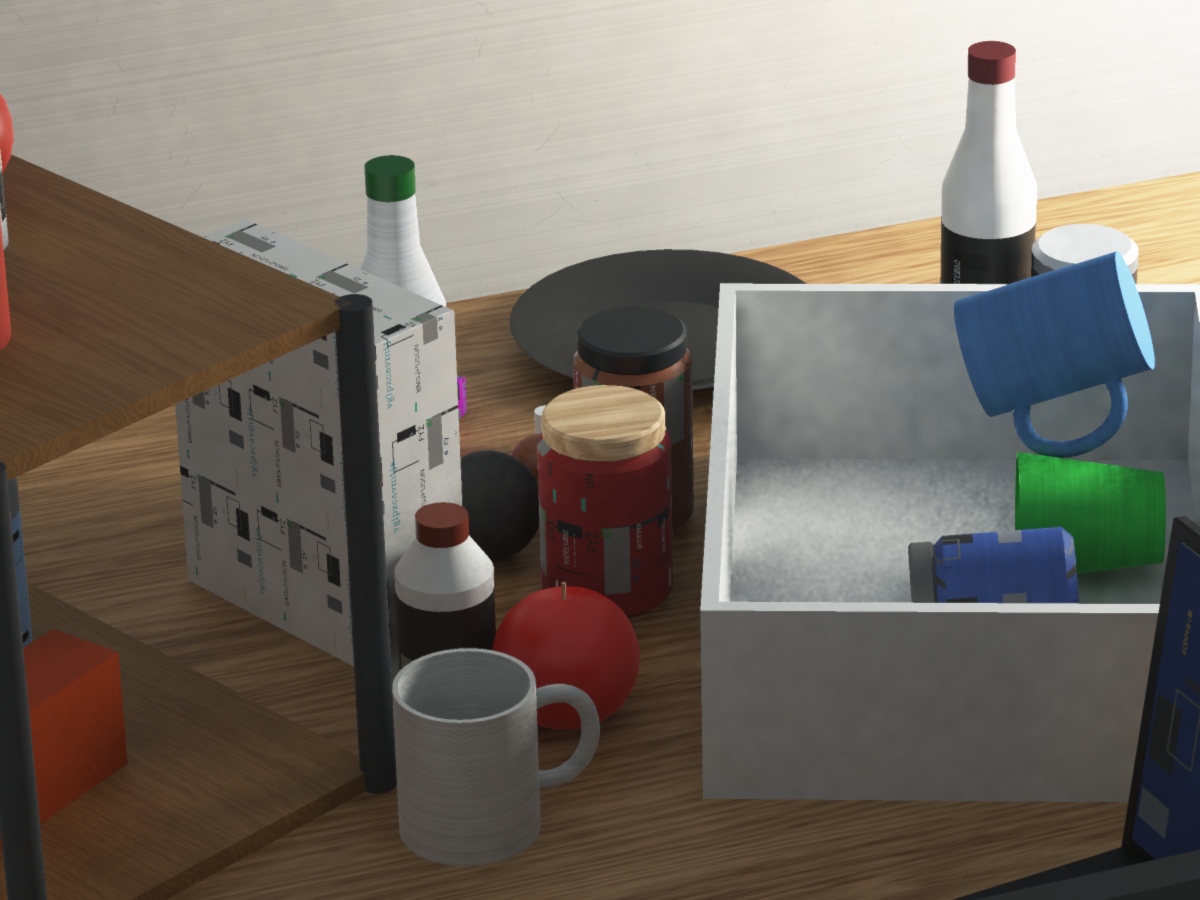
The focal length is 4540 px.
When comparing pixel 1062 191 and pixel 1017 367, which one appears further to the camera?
pixel 1062 191

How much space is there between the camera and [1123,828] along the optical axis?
2.465 meters

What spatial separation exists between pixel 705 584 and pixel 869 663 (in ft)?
0.325

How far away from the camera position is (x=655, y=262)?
3060 mm

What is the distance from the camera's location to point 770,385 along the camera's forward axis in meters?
2.817

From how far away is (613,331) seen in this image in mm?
2722

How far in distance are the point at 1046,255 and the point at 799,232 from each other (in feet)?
1.592

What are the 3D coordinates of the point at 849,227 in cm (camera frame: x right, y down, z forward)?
(18.1, -16.2, 329.5)

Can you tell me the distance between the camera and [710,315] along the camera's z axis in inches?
118.81

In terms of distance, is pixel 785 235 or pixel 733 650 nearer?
pixel 733 650

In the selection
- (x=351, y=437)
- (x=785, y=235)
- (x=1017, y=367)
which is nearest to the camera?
(x=351, y=437)

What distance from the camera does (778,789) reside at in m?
2.495

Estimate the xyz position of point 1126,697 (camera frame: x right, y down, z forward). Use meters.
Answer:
(0.285, 0.134, 2.457)

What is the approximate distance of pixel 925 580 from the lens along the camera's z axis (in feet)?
8.491

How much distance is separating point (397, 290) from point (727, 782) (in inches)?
13.34

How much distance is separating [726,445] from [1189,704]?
0.371m

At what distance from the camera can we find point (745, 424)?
283.1 cm
